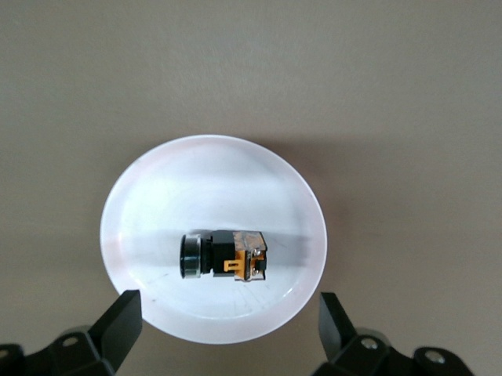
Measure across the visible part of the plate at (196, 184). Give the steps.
True size ≈ 18.4 cm
Edges: (135, 160), (292, 316)
Size in pixels = sqrt((292 - 135)^2 + (316 - 160)^2) = 221 px
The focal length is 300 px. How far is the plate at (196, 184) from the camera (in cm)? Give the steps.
Depth = focal length * true size / size in pixels = 300 * 18.4 / 221 = 25.0 cm
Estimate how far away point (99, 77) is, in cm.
23.5
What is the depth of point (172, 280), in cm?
27.6
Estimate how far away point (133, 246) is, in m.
0.265
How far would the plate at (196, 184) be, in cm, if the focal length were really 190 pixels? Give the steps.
Depth = focal length * true size / size in pixels = 190 * 18.4 / 221 = 15.8 cm
